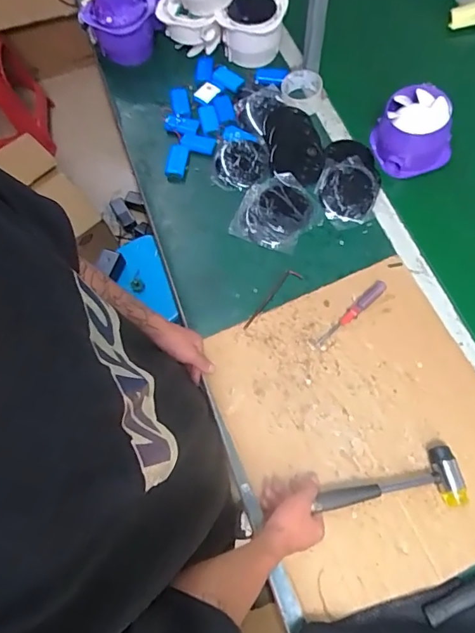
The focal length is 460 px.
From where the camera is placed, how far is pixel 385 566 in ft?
2.092

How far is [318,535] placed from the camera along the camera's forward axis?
614 mm

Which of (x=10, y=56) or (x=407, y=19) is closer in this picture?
(x=407, y=19)

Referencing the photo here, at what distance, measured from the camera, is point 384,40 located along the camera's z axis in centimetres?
123.3

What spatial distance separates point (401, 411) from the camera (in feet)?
2.351

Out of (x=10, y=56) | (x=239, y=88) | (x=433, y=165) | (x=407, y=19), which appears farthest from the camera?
(x=10, y=56)

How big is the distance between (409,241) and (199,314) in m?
0.405

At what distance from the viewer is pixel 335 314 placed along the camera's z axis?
2.536ft

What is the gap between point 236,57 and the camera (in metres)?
1.002

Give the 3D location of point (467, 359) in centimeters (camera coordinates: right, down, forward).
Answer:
(37.2, 7.0, 73.8)

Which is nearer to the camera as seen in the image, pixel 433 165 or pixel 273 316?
pixel 273 316

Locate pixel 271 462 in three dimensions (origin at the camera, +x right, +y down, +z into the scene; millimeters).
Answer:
(51, 220, 702)

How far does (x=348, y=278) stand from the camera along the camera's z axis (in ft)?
2.587

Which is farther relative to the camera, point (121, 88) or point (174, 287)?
point (121, 88)

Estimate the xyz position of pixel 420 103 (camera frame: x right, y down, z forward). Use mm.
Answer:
(342, -397, 839)

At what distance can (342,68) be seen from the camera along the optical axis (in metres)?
1.307

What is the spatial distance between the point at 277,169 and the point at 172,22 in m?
0.421

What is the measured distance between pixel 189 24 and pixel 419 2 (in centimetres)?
63.1

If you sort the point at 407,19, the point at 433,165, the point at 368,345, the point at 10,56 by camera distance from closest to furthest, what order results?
the point at 368,345, the point at 433,165, the point at 407,19, the point at 10,56

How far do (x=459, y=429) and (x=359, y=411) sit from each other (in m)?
0.152

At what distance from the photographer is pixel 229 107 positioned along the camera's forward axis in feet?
3.121

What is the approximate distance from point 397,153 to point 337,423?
1.667 feet

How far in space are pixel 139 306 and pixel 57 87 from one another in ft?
6.060
